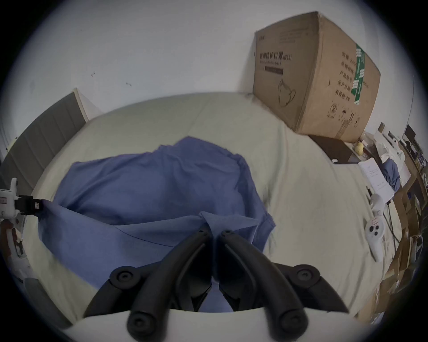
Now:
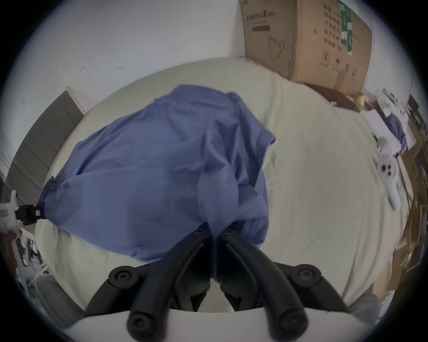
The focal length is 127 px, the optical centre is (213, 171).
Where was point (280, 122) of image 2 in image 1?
[281, 196]
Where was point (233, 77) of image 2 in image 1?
[240, 127]
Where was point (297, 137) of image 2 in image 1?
[295, 213]
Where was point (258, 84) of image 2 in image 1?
[265, 140]
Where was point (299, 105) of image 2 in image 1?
[301, 170]
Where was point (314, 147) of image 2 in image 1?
[308, 223]
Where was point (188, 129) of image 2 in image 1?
[194, 200]
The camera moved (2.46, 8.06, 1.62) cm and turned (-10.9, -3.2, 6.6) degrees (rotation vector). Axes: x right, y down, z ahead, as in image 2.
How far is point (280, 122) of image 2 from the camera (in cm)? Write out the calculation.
Match in image 1: (281, 196)
Lens distortion: too large to triangulate
Estimated depth ~ 20.1 cm
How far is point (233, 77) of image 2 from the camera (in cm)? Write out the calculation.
Match in image 1: (240, 127)
Lens distortion: too large to triangulate
Estimated depth ~ 34.8 cm
